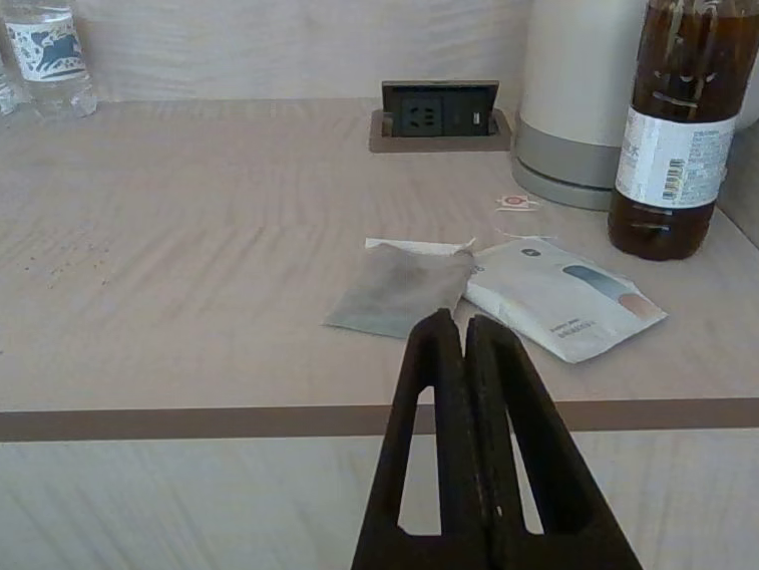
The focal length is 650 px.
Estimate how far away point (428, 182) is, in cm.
53.0
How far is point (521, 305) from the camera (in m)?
0.36
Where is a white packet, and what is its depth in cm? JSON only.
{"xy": [554, 297], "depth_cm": 36.9}
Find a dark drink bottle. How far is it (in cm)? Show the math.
Position in the image: (701, 33)
Endpoints: (629, 112), (732, 134)
Size in pixels = √((732 - 629)² + (134 - 112)²) = 105 px
Physical size ≈ 5.9 cm
Distance = focal length · physical size / size in pixels = 650 · 5.9 / 105 = 36.5 cm
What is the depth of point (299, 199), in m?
0.51
